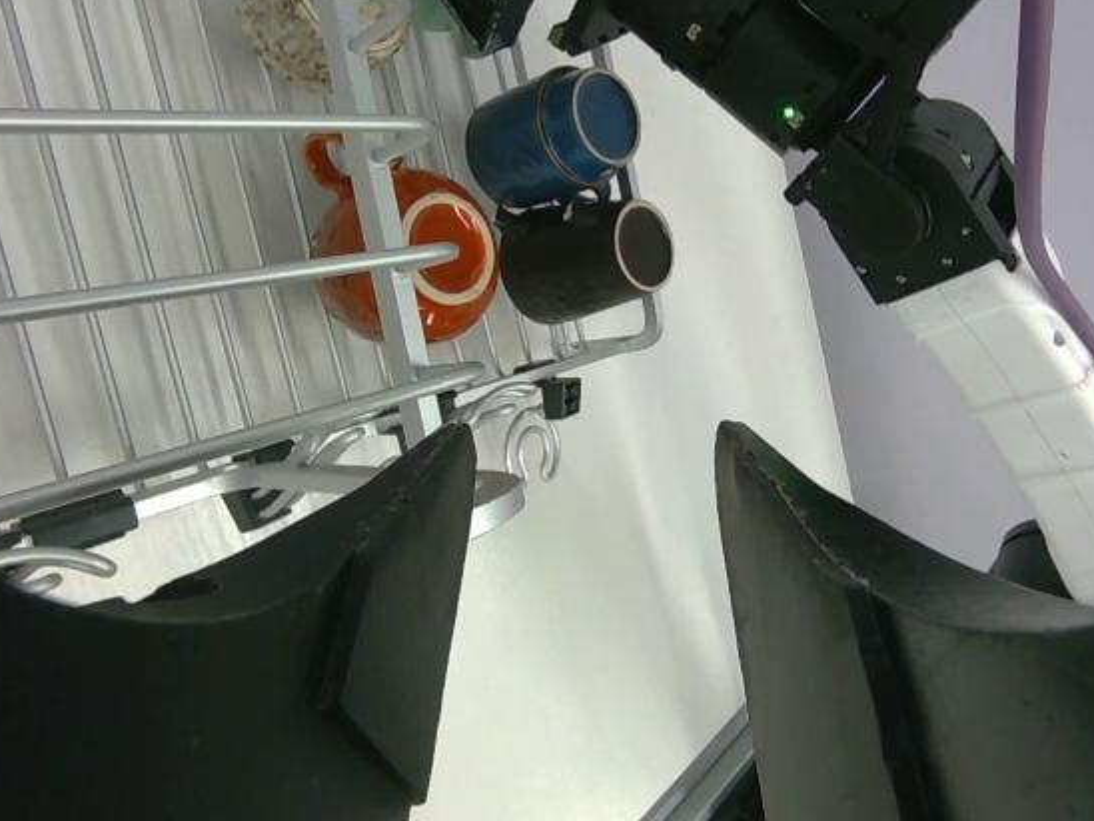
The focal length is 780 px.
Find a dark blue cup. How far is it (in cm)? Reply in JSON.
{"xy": [551, 136], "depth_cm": 39.0}
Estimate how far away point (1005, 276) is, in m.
0.312
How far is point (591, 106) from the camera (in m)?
0.387
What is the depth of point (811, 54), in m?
0.314
